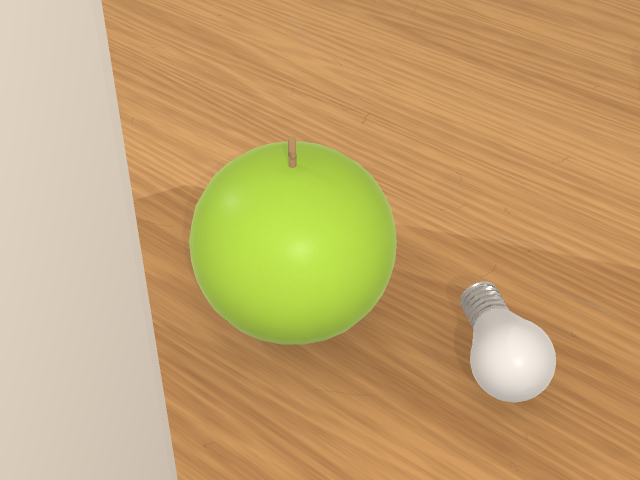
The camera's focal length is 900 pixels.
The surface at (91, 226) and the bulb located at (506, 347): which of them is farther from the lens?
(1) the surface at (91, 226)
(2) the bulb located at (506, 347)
(2)
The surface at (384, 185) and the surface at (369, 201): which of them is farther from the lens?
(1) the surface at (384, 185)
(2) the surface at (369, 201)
(1)
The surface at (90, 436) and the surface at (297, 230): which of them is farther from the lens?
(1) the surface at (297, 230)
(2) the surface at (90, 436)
(1)
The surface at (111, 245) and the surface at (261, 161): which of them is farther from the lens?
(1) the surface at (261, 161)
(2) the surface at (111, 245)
(1)
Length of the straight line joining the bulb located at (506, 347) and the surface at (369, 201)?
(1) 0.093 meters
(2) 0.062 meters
(2)
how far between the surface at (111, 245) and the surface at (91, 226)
0.010 meters
